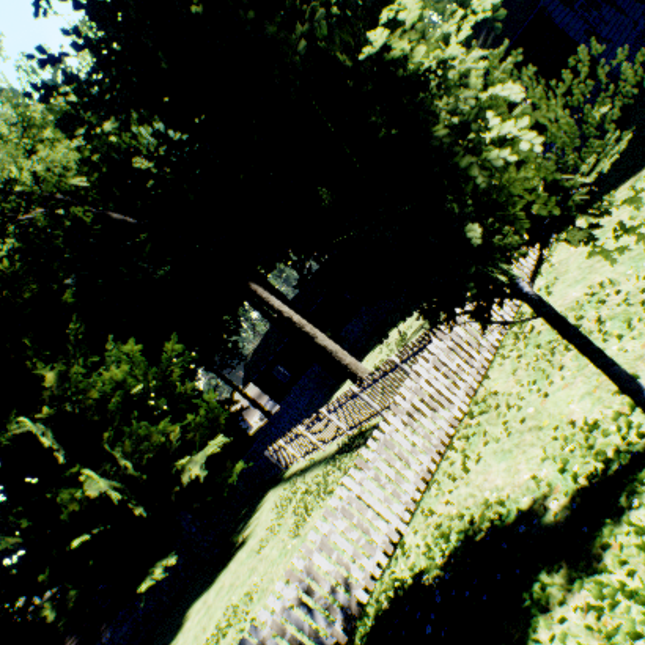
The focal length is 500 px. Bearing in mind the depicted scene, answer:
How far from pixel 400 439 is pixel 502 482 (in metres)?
2.25

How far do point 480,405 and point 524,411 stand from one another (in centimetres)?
163

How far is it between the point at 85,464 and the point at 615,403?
17646 mm

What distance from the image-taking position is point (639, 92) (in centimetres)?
1600

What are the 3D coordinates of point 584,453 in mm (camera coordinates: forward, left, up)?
(5402, -2885, -1439)

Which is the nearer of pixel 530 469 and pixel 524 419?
pixel 530 469

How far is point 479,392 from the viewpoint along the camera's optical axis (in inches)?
375

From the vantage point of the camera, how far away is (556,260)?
36.5 feet

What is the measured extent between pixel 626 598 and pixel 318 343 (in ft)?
59.7

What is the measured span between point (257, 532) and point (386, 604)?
1258cm

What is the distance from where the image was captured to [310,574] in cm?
724

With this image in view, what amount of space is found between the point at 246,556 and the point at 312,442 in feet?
14.2

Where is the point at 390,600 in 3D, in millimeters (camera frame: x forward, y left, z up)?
(6819, -940, -3721)

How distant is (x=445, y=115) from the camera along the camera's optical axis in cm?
301

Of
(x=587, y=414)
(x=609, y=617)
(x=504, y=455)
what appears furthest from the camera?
(x=504, y=455)

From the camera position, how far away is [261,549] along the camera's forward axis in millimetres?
15921

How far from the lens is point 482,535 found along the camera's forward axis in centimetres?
612

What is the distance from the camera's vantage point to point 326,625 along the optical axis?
23.1ft

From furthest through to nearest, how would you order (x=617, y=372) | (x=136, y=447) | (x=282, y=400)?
(x=282, y=400) > (x=136, y=447) > (x=617, y=372)

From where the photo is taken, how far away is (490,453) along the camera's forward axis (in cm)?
741

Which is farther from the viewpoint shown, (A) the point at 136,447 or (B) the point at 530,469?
(A) the point at 136,447

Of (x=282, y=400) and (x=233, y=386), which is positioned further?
(x=282, y=400)

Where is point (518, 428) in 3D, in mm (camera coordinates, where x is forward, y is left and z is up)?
(7199, -2862, -1540)
